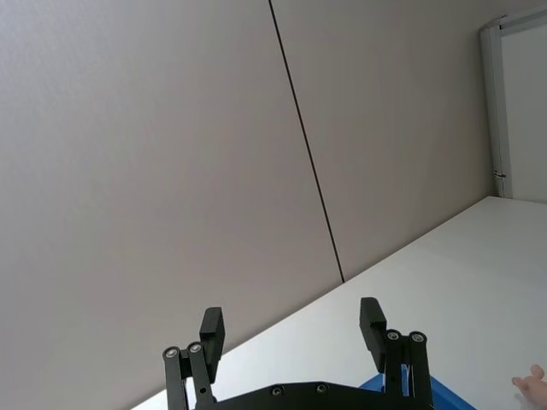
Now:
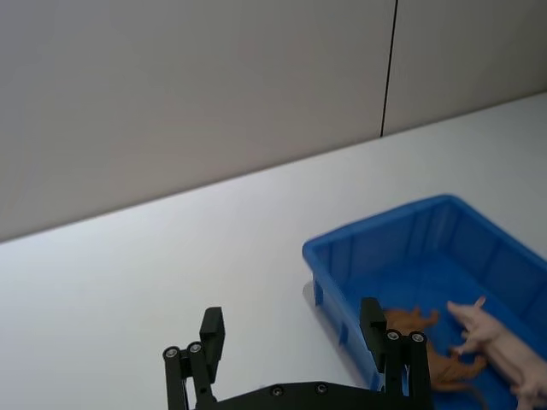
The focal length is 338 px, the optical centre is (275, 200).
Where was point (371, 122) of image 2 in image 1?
[330, 271]
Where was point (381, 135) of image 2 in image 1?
[343, 281]
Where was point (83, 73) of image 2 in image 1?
[28, 311]
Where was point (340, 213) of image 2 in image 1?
hidden
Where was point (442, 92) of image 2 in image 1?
[387, 225]
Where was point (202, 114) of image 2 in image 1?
[155, 315]
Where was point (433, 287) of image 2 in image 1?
out of view
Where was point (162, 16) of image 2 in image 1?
[101, 242]
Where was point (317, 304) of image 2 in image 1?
out of view
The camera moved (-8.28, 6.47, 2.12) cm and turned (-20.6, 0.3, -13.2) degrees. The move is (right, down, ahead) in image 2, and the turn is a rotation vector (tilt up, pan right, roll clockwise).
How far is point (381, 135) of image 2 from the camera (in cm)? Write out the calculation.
Match in image 1: (343, 281)
Lens distortion: small
With the camera's turn undone = (343, 281) rotated by (20.6, -0.3, 13.2) degrees = (333, 172)
Shift in x = 333 − 381 = -48 px
Pixels from centre = 333 − 275 = 58 px
Depth = (focal length × move right − pixels from centre × move ahead) / shift = (338 × (-8.28) − 58 × 2.12) / (-48) = (-2798.64 − 122.96) / (-48) = -2921.6 / (-48) = 60.9 cm
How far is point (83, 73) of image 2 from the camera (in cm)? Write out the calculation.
Match in image 1: (28, 311)
Lens distortion: small
With the camera's turn undone = (28, 311) rotated by (20.6, -0.3, 13.2) degrees = (26, 129)
Shift in x = 26 − 83 = -57 px
Pixels from centre = 26 − 275 = -249 px
Depth = (focal length × move right − pixels from centre × move ahead) / shift = (338 × (-8.28) − (-249) × 2.12) / (-57) = (-2798.64 − (-527.88)) / (-57) = -2270.76 / (-57) = 39.8 cm
